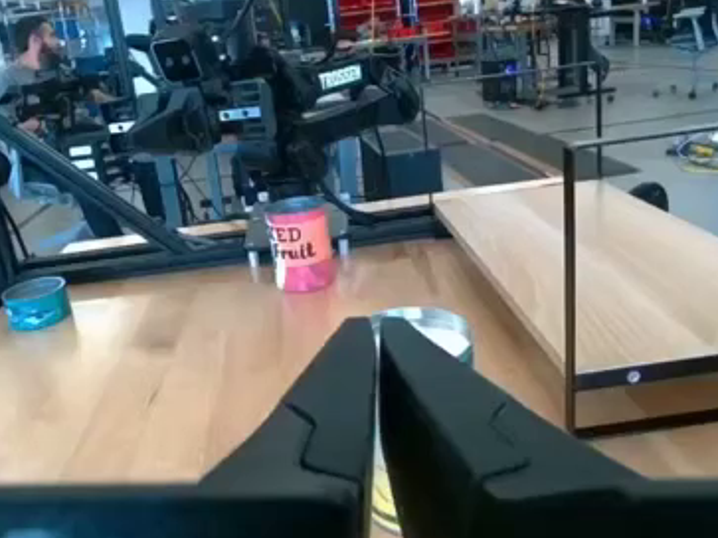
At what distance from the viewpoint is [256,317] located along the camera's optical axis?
2.028ft

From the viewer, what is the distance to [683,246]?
0.55 metres

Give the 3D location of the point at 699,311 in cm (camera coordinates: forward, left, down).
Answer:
(43.8, -22.5, 2.8)

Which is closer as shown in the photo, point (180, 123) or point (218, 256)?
point (180, 123)

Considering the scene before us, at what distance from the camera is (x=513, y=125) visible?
432.4cm

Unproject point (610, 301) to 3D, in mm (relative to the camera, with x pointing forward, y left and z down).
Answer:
(465, -177, 22)

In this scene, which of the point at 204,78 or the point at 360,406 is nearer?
the point at 360,406

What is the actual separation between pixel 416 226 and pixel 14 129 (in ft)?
1.58

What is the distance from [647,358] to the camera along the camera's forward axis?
38.8 cm

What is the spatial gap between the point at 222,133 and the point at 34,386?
0.27 metres

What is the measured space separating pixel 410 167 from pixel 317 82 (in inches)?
60.42

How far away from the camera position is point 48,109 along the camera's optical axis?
190.5 centimetres

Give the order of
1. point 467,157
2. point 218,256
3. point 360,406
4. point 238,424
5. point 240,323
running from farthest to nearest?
point 467,157 > point 218,256 > point 240,323 > point 238,424 > point 360,406

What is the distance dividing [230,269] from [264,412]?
316 mm

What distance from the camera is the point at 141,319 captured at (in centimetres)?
64.2

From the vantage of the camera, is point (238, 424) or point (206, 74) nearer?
point (238, 424)

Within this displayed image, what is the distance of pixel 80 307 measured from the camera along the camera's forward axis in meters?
0.69

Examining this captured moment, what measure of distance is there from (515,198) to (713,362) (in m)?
0.38

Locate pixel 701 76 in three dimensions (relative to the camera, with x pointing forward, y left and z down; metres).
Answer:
(4.500, -2.369, -1.343)

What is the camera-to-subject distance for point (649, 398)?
1.387 ft

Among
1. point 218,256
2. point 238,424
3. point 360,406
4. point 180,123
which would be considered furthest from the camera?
point 218,256

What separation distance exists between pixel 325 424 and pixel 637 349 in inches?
14.70

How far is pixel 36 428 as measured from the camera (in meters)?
0.47
